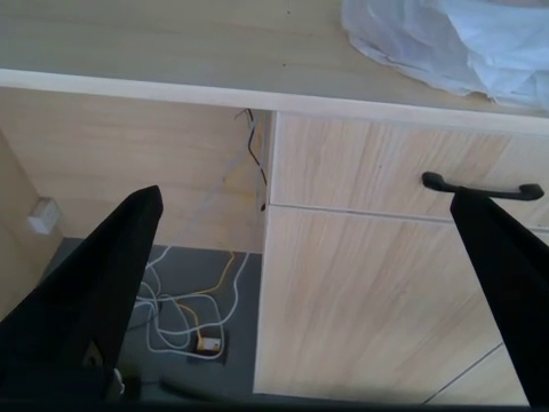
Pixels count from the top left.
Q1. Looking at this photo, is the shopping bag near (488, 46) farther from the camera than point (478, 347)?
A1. No

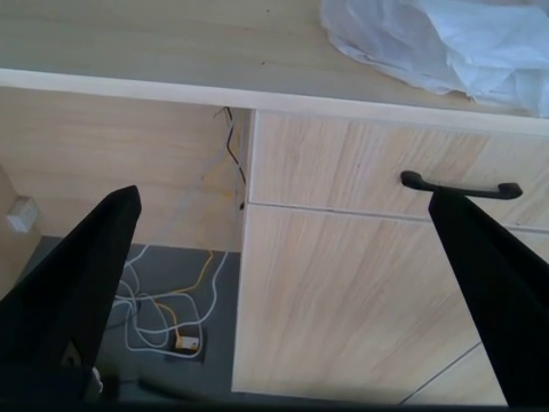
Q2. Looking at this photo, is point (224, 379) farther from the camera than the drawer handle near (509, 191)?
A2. Yes

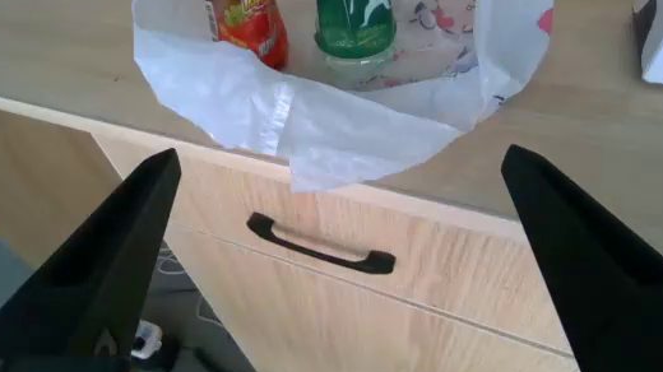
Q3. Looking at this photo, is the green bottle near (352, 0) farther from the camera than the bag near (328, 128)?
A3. Yes

